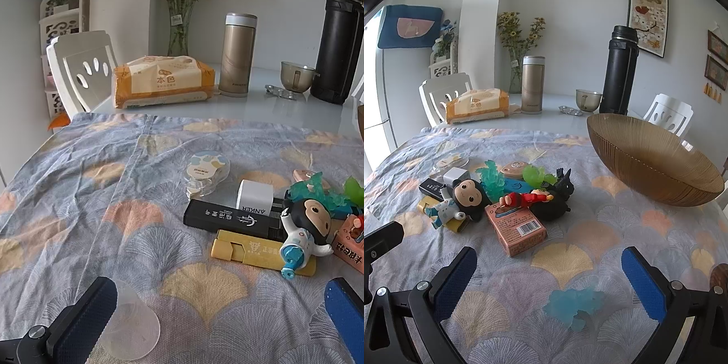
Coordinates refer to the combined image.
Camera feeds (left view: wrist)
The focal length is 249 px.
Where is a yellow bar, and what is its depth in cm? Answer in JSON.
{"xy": [254, 255], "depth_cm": 17.6}
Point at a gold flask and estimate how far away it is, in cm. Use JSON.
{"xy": [237, 55], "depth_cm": 46.8}
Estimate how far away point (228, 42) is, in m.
0.45
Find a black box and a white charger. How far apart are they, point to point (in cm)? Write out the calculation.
Black box: at (233, 216), depth ≈ 20.2 cm
White charger: at (254, 194), depth ≈ 20.7 cm
Gap across the image ≈ 2.5 cm
Depth gap = 20.7 − 20.2 = 0.5 cm
Total distance = √(gap across the image² + depth gap²) = √(2.5² + 0.5²) = 2.5 cm
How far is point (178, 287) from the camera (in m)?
0.16
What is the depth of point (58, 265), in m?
0.16
